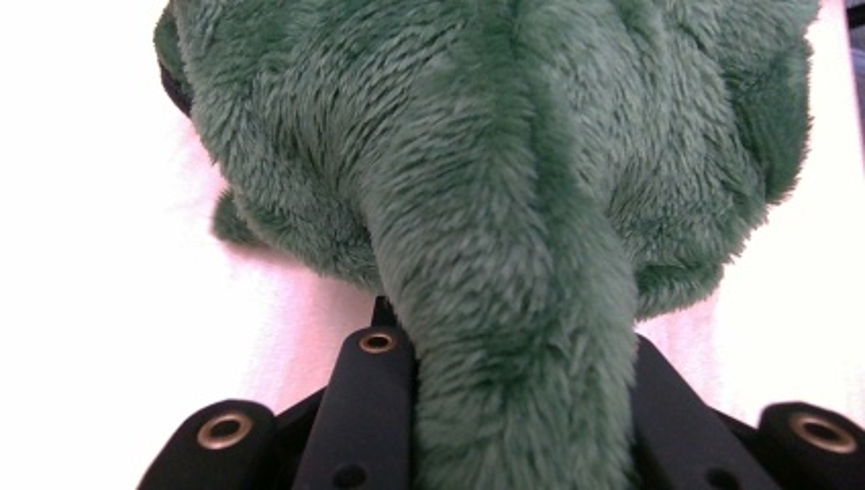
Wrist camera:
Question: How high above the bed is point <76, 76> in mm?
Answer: 0 millimetres

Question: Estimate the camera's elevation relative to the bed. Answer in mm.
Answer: 142 millimetres

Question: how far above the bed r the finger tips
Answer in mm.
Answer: 35 millimetres

